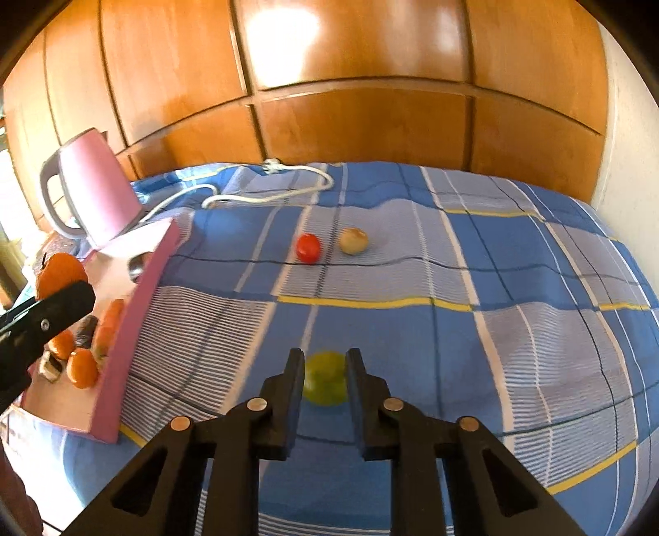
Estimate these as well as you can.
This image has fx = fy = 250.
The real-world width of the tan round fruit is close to thirty millimetres.
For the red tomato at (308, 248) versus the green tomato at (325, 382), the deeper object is the red tomato.
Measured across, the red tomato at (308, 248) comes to twenty-six millimetres.
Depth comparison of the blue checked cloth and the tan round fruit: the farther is the tan round fruit.
